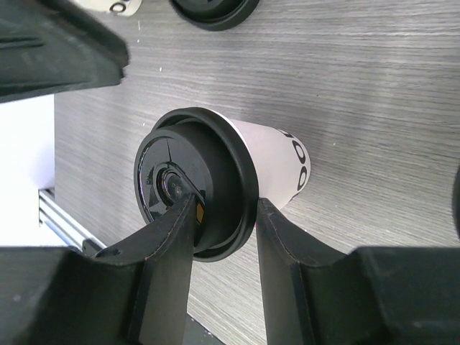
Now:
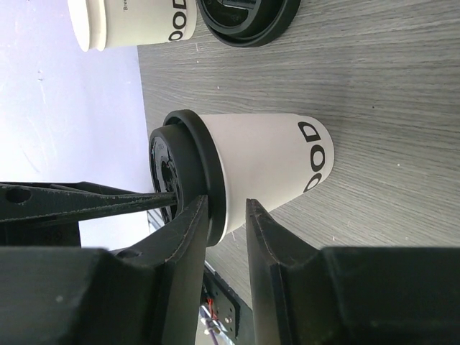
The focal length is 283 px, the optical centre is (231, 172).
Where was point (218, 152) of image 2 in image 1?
moved
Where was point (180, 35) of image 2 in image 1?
[122, 8]
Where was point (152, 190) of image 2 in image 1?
[51, 184]
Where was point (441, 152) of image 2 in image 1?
[367, 133]
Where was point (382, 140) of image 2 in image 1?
[323, 124]
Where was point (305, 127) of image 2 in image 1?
moved
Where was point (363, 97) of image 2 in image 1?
[309, 87]
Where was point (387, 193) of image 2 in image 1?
[323, 169]
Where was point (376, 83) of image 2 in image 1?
[321, 75]
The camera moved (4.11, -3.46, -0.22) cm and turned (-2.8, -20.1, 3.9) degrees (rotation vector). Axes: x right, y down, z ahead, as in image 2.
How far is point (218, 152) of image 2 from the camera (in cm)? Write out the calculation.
Match in image 1: it moved, so can't triangulate
Estimated depth ≈ 15.1 cm
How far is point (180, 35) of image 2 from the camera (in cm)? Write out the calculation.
Match in image 1: (122, 8)
Lens distortion: small
With the camera's turn undone = (122, 8) rotated by (2.8, 20.1, -3.9) degrees = (214, 6)
Shift in x = 214 - 180 = 34 px
Pixels from centre = 214 - 231 = -17 px
Depth = (focal length · move right - pixels from centre · move ahead) / shift = (283 · 4.11 - (-17) · (-0.22)) / 34 = (1163.13 - 3.74) / 34 = 1159.39 / 34 = 34.1 cm
